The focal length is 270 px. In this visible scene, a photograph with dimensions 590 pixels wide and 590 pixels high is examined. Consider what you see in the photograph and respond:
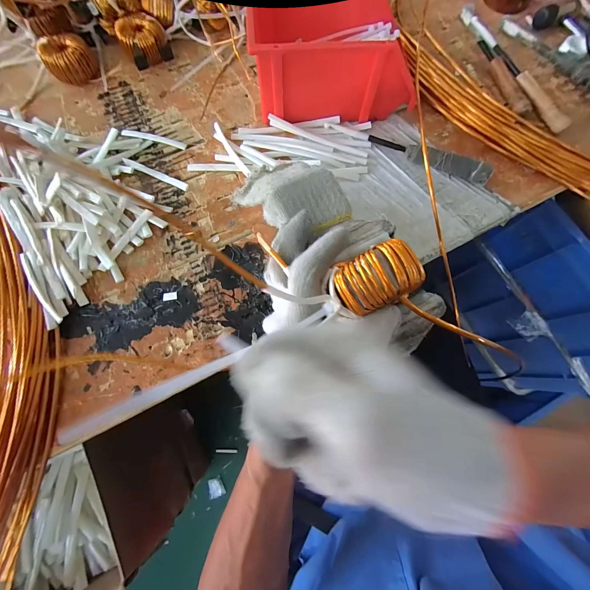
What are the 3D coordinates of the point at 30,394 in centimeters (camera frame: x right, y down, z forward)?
(-30.6, 11.5, 31.3)

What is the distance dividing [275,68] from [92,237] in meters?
0.333

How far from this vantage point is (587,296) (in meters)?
0.548

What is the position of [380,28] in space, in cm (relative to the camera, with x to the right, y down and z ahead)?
(13.8, -43.2, 43.9)

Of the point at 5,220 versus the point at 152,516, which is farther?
the point at 152,516

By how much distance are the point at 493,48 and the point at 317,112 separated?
373mm

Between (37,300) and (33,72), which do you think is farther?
(33,72)

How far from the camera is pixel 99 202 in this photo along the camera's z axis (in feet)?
1.241

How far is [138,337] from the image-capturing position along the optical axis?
35.2 centimetres

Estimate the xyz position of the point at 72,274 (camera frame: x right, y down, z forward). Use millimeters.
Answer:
(-289, -28, 351)

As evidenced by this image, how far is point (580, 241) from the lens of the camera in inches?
20.25

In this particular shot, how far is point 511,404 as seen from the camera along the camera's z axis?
0.999 meters

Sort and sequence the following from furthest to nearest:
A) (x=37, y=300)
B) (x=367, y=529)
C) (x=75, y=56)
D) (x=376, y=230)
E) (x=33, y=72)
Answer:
(x=33, y=72) → (x=75, y=56) → (x=37, y=300) → (x=367, y=529) → (x=376, y=230)

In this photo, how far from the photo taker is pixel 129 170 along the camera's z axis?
413 millimetres

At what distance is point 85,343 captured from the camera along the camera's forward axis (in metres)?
0.346

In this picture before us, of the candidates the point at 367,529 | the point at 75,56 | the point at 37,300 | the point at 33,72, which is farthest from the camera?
the point at 33,72

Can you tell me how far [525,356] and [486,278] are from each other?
244 millimetres

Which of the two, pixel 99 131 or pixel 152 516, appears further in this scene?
pixel 152 516

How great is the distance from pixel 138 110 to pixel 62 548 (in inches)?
33.95

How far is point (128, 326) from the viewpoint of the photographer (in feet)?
1.157

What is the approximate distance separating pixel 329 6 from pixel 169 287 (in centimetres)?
50.8

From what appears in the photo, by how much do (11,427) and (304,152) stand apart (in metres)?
0.511

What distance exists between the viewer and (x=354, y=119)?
0.442m
